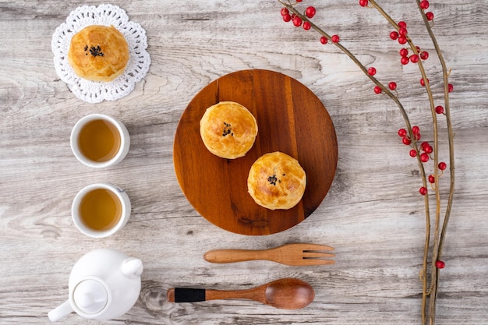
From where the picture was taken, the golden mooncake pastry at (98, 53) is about 738 mm away.
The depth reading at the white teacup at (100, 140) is 764 mm.
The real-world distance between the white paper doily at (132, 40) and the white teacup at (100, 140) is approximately 124 mm.
